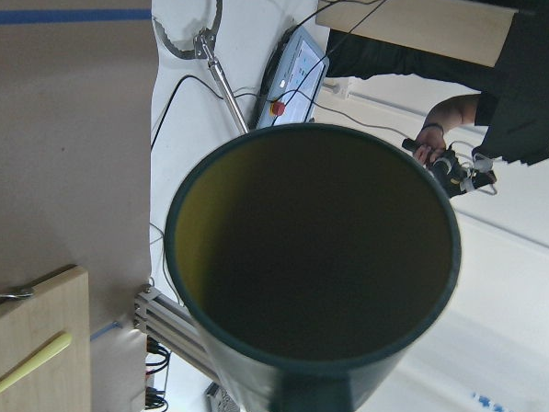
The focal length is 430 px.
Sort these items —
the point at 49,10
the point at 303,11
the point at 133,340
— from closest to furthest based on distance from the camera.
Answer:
the point at 49,10 < the point at 133,340 < the point at 303,11

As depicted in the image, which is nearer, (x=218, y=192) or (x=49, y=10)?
(x=218, y=192)

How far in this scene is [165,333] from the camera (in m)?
0.589

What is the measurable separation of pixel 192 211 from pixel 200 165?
1.4cm

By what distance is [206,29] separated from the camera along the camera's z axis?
2.170 feet

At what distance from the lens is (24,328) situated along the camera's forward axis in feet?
1.460

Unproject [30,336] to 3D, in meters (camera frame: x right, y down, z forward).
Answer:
(-0.262, 0.140, 0.456)

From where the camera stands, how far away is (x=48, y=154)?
1.345ft

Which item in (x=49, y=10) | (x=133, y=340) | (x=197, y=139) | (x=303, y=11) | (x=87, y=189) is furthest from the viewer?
(x=303, y=11)

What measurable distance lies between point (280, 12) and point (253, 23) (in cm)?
9.1

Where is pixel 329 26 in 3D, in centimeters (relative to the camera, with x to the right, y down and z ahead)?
(12.2, -39.7, 95.4)

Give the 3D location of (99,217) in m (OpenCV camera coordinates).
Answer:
(-0.203, 0.013, 0.497)

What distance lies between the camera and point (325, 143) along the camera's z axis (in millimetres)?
134

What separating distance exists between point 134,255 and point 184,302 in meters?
0.506

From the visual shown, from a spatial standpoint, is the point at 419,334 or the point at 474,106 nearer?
the point at 419,334

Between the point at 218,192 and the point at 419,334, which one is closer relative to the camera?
the point at 419,334

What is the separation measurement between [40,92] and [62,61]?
3.4 centimetres

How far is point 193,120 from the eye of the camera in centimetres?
73.9

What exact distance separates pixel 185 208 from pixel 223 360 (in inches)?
1.64

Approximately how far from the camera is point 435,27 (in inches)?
33.48

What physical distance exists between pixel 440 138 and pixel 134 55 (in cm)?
96.0

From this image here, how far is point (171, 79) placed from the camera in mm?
657

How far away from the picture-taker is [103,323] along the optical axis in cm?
57.4
